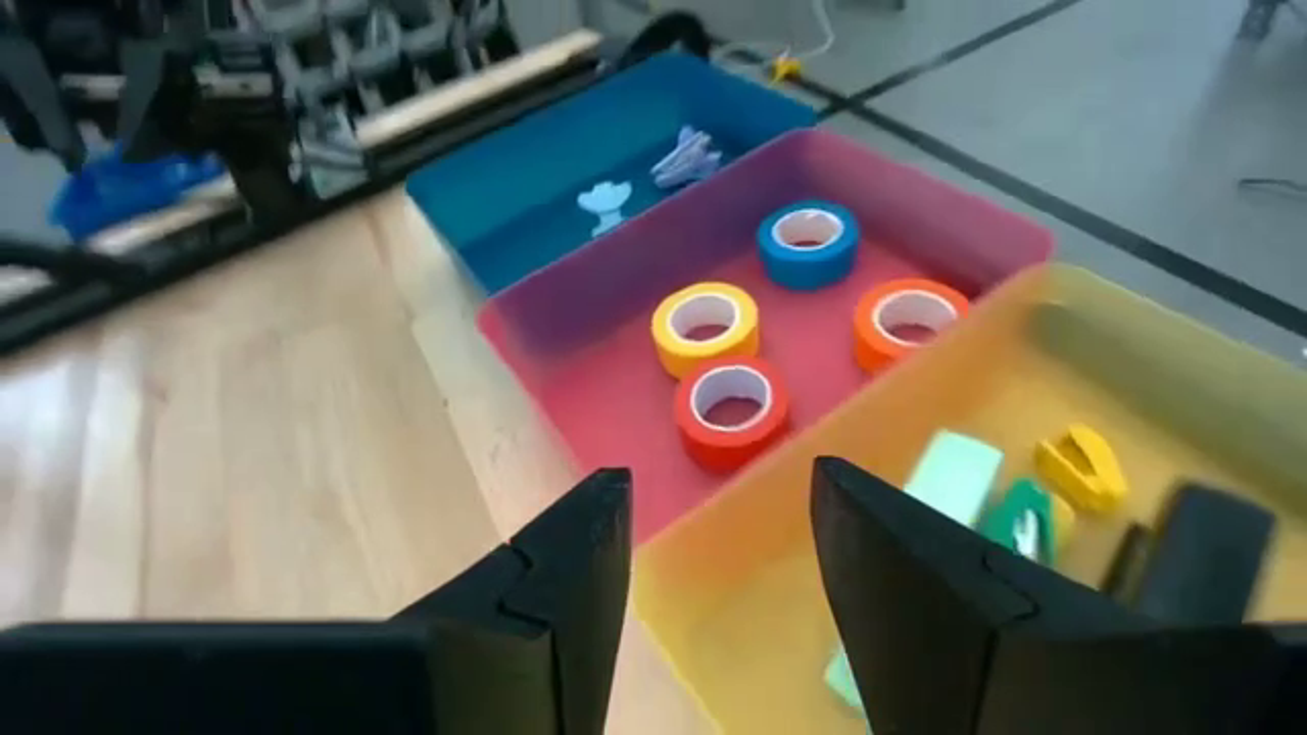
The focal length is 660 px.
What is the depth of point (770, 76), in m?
2.511
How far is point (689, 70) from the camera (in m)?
0.558
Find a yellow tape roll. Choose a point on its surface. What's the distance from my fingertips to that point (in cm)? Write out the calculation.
Where the fingertips would meet: at (719, 482), depth ≈ 10.9 cm
Yellow tape roll: at (709, 305), depth ≈ 40.1 cm
Forward = object depth - fingertip depth = 40.1 - 10.9 = 29.2 cm
Right of the fingertips ≈ 2.2 cm
Down from the fingertips ≈ -5.8 cm
Straight-line distance = sqrt(forward^2 + right^2 + down^2) = sqrt(29.2^2 + 2.2^2 + (-5.8)^2) = 29.9 cm
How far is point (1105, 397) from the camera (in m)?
0.327
